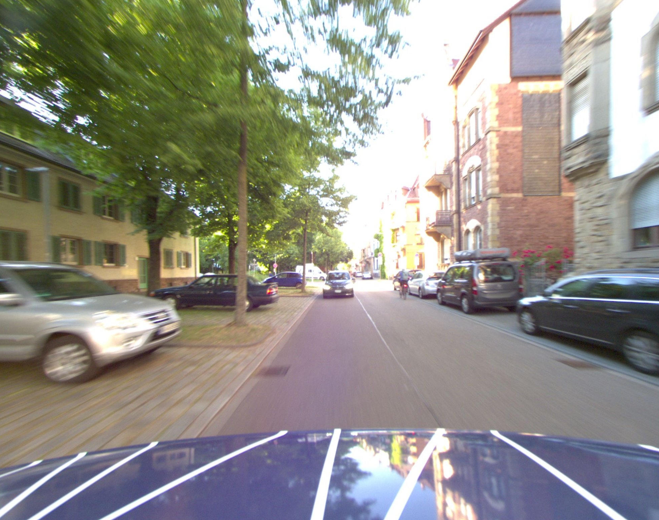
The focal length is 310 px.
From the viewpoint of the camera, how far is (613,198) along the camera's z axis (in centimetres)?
885

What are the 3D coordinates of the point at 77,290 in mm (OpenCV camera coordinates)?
(-4049, 501, 5035)

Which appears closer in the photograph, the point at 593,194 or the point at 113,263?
the point at 593,194

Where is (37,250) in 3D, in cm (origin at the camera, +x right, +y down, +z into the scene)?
(-1297, -38, 1402)

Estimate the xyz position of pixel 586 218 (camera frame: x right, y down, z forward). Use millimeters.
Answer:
(8423, -1328, 9825)

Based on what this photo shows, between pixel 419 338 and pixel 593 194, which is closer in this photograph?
pixel 419 338

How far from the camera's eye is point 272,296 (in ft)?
38.7

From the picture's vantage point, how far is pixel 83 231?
54.5 ft

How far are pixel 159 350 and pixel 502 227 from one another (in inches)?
652

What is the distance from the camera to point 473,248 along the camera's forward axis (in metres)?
18.3

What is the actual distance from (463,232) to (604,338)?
16.0 metres

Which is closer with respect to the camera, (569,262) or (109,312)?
(109,312)

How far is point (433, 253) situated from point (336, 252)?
29.3 m

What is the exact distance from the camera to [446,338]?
23.9ft

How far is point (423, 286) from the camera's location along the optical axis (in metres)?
15.8

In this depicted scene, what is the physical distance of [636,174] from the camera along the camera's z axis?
815 cm

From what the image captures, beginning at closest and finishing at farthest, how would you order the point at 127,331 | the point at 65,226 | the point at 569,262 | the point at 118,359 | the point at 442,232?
the point at 118,359 → the point at 127,331 → the point at 569,262 → the point at 65,226 → the point at 442,232

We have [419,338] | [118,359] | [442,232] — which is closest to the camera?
[118,359]

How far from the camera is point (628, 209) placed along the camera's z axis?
8.45m

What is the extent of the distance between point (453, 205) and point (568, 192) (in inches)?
250

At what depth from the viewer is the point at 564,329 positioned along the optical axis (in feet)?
18.5

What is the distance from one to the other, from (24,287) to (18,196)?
43.2 ft

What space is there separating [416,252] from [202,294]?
37.2 metres
